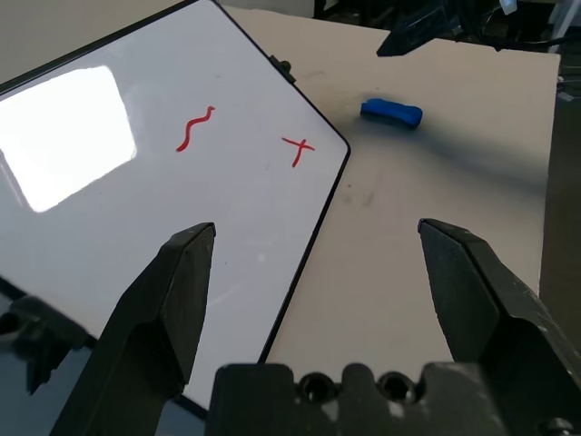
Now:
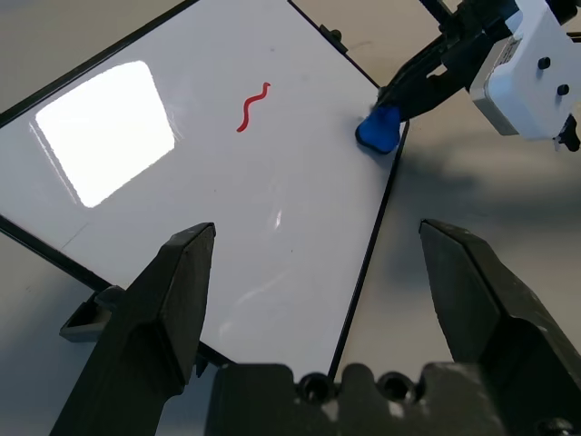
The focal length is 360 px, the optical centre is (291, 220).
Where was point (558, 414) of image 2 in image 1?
on the gripper
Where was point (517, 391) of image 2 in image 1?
on the gripper
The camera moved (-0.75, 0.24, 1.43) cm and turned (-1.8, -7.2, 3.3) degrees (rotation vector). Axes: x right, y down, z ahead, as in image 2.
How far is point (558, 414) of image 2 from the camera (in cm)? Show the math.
In image 1: it moves with the camera, so can't triangulate
Depth ≈ 6.4 cm
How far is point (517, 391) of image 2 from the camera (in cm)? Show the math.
In image 1: it moves with the camera, so can't triangulate
Depth ≈ 7.4 cm
